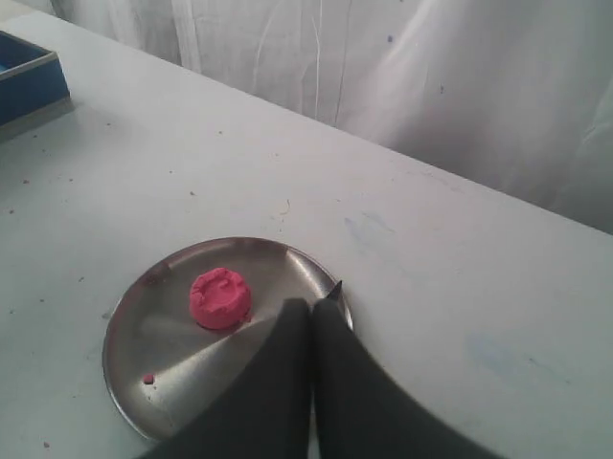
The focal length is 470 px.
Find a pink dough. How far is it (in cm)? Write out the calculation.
Pixel: (220, 294)
Opposite edges: (190, 298), (250, 298)
Span in pixels = 250 - 190 = 60 px
Real span ~ 6.6 cm
Distance = focal length * real span / span in pixels = 470 * 6.6 / 60 = 51.7 cm
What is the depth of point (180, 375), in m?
0.473
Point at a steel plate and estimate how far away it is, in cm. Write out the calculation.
Pixel: (154, 337)
Opposite edges: (113, 398), (278, 243)
Span in pixels = sqrt((278 - 113)**2 + (398 - 243)**2) = 226 px
Real span ~ 25.1 cm
Distance = focal length * real span / span in pixels = 470 * 25.1 / 226 = 52.2 cm
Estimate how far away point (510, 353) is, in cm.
51.6
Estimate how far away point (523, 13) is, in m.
0.634
